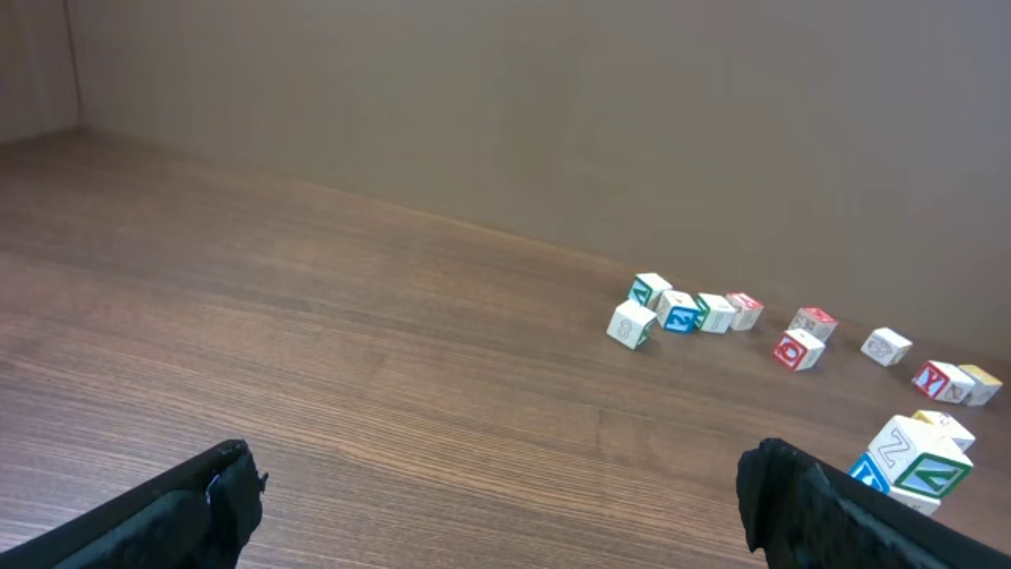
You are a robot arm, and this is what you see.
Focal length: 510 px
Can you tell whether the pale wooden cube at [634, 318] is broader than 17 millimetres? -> yep
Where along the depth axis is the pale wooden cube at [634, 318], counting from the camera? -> 18.2 inches
